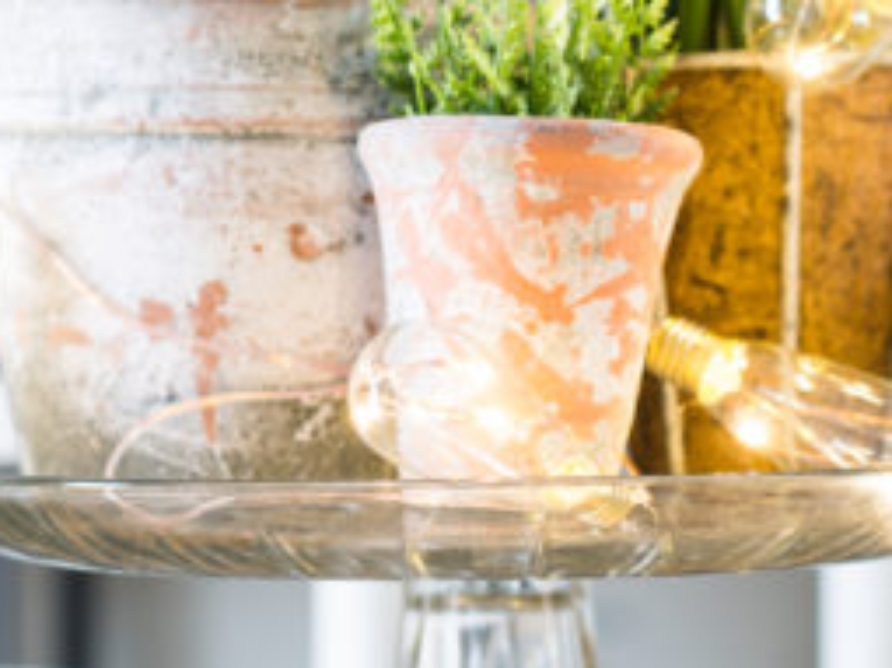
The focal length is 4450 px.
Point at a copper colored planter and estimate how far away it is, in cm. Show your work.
Location: (802, 225)
Opposite edges: (690, 466), (886, 61)
Size in pixels = sqrt((886 - 690)**2 + (466 - 61)**2) = 450 px
Physical size ~ 11.8 cm
Depth = focal length * physical size / size in pixels = 4450 * 11.8 / 450 = 116.7 cm
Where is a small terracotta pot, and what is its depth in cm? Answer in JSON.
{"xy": [173, 218], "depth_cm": 111.5}
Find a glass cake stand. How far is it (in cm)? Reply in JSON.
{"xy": [494, 655], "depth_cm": 112.7}
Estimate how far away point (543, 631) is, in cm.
112.9
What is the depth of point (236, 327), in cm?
111.5
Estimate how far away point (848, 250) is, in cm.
117.3
